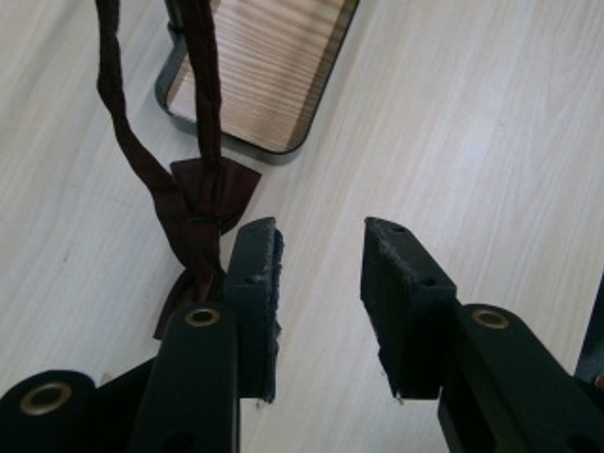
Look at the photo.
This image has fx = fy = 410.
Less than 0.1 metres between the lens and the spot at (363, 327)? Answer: No
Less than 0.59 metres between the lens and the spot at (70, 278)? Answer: Yes
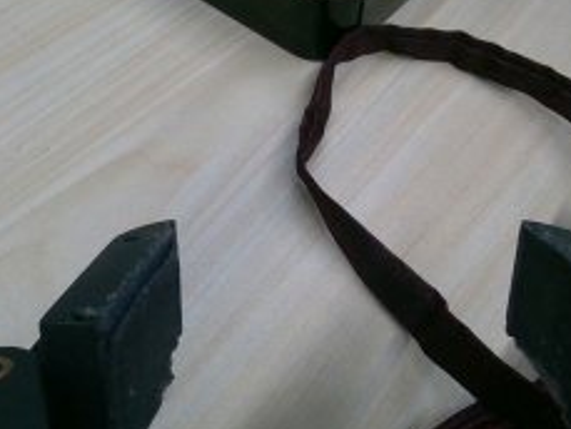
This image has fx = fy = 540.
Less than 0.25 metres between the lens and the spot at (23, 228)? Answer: Yes
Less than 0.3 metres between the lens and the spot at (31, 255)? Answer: Yes
